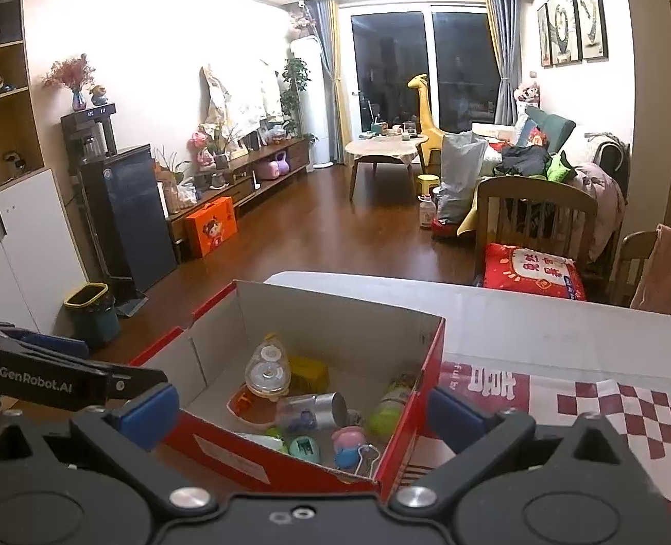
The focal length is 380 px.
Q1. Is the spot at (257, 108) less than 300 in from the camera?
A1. Yes

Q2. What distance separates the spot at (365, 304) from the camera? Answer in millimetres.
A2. The estimated depth of the spot at (365, 304) from the camera is 436 mm.

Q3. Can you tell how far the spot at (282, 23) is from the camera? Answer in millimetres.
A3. The estimated depth of the spot at (282, 23) from the camera is 4080 mm.

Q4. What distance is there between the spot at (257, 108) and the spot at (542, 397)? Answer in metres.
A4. The 3D distance between the spot at (257, 108) and the spot at (542, 397) comes to 3.978 m.

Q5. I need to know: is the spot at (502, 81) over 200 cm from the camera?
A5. Yes

